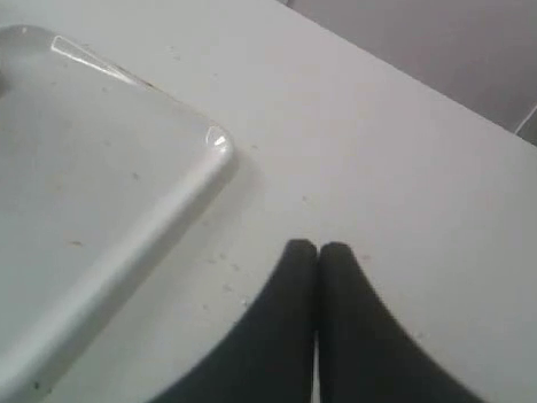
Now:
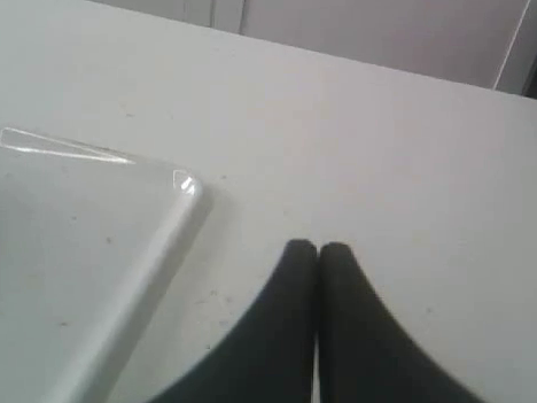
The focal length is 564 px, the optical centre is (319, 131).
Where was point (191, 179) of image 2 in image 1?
[224, 139]
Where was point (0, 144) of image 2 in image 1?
[53, 48]
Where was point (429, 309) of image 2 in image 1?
[419, 330]
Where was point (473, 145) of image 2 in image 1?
[490, 183]
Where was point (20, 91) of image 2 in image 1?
[78, 2]
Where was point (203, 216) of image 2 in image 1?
[228, 178]
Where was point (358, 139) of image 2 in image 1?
[385, 146]
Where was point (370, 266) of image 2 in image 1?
[372, 273]
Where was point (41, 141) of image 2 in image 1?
[90, 59]
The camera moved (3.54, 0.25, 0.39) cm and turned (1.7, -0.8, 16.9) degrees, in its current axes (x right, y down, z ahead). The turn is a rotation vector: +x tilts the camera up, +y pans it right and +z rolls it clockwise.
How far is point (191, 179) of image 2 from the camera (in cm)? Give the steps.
In image 1: (224, 139)
Lens distortion: small
Without the rotation = (224, 139) rotated by (-1.7, 0.8, -16.9) degrees = (241, 182)
Disparity in x = 241 − 191 = 50 px
Pixels from centre = 241 − 319 = -78 px
Depth = (focal length × move right − pixels from centre × move ahead) ÷ disparity = (564 × 3.54 − (-78) × 0.39) ÷ 50 = (1996.56 − (-30.42)) ÷ 50 = 2026.98 ÷ 50 = 40.5 cm
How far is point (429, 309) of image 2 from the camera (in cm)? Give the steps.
In image 1: (419, 330)
Lens distortion: small
Without the rotation = (419, 330) rotated by (-1.7, 0.8, -16.9) degrees = (485, 310)
Disparity in x = 485 − 429 = 56 px
Pixels from centre = 485 − 319 = 166 px
Depth = (focal length × move right − pixels from centre × move ahead) ÷ disparity = (564 × 3.54 − 166 × 0.39) ÷ 56 = (1996.56 − 64.74) ÷ 56 = 1931.82 ÷ 56 = 34.5 cm
